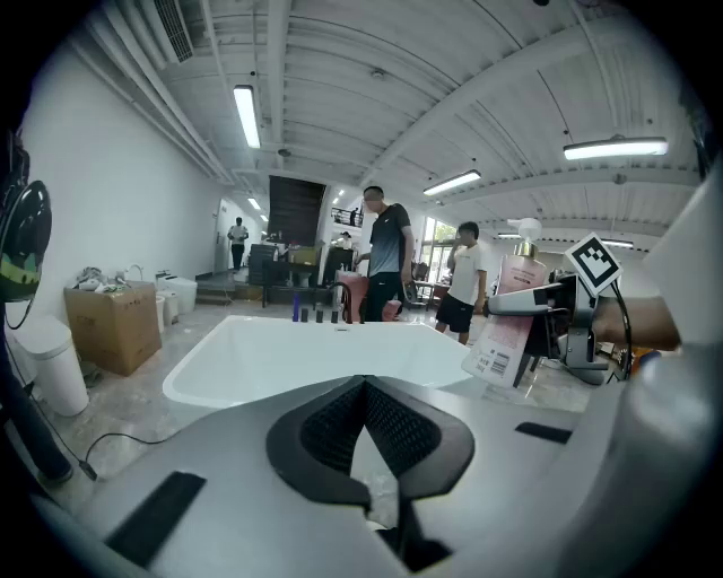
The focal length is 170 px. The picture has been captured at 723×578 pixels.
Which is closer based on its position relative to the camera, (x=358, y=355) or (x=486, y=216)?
(x=358, y=355)

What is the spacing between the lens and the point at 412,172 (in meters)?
2.922

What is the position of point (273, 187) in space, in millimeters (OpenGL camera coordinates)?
(-2163, 2510, -3547)

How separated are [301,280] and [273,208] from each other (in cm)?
229.2

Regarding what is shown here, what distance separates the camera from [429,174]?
286.4cm

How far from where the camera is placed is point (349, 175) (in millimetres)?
3437

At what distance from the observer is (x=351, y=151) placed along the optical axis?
8.331 feet

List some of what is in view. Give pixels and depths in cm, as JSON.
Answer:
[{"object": "bathtub", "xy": [282, 356], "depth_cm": 99.5}, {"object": "bottle", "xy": [501, 339], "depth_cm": 19.3}]

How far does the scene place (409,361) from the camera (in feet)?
4.284

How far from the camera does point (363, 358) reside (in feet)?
3.927

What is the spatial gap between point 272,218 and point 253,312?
3.113 m

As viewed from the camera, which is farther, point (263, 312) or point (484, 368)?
point (263, 312)

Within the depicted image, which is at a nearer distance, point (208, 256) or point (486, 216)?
point (208, 256)

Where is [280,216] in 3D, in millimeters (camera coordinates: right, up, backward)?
(-2339, 2127, -4408)

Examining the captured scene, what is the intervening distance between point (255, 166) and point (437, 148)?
3.499 meters

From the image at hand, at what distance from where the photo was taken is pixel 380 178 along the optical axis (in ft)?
11.282

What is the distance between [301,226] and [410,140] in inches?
151.82

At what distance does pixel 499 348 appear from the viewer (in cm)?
19.1
